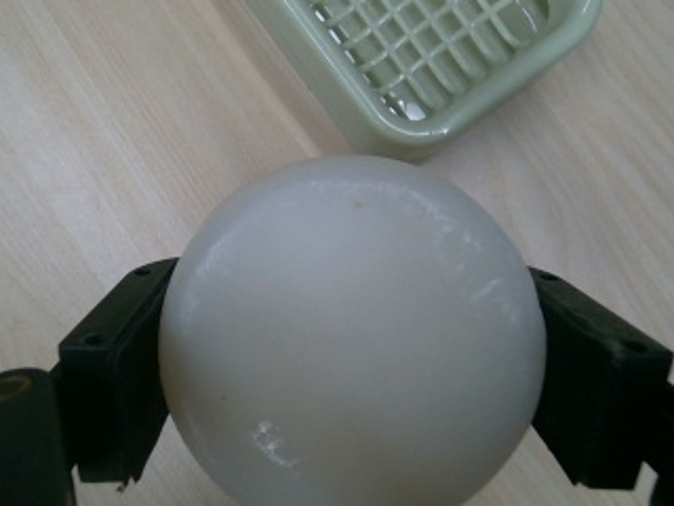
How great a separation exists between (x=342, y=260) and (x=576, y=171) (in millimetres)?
145

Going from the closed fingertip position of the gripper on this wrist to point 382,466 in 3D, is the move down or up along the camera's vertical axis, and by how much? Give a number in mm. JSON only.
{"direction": "down", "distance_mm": 27}

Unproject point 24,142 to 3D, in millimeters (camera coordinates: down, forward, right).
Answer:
(-43, 164, -120)

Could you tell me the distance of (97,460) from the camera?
66 mm

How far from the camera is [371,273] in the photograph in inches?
2.79

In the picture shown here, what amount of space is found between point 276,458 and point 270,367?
0.050ft

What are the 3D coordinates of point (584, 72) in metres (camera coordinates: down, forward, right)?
(-0.067, 0.180, 0.092)

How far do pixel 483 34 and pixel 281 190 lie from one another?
12.6 centimetres

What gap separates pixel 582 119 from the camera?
180mm

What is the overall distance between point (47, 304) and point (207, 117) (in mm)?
95

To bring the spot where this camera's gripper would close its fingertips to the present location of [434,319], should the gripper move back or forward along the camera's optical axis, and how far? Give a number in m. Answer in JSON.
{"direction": "back", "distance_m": 0.040}

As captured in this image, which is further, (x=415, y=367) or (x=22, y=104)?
(x=22, y=104)

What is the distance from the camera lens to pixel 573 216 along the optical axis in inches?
7.13

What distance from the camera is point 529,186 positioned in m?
0.180

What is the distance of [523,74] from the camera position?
0.471 ft

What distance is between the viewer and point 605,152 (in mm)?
181

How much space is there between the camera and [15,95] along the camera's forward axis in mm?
163

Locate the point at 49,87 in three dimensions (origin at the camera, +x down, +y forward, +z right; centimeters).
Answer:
(-6.3, 16.4, -11.0)

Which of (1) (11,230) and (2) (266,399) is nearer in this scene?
(2) (266,399)

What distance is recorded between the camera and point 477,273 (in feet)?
0.244

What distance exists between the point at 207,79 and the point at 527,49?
11.0 centimetres

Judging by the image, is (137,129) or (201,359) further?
(137,129)

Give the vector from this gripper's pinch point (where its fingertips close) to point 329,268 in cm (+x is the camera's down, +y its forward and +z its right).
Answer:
(-0.4, -4.2, 0.1)

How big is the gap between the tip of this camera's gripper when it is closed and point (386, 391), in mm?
45

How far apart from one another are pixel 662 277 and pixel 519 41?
0.103 metres
